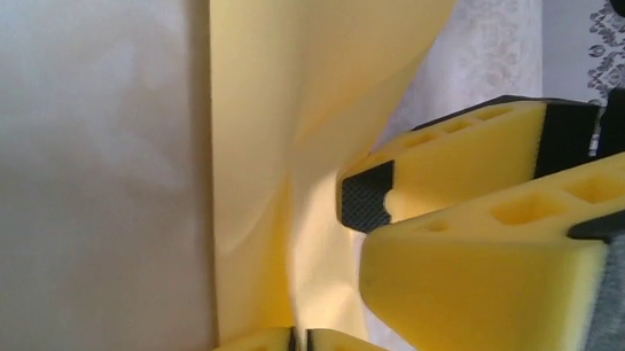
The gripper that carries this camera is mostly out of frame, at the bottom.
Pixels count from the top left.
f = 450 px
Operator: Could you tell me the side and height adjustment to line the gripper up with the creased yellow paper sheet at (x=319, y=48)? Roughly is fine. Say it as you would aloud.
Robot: right by zero centimetres / up by five centimetres
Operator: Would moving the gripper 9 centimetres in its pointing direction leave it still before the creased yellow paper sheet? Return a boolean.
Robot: false
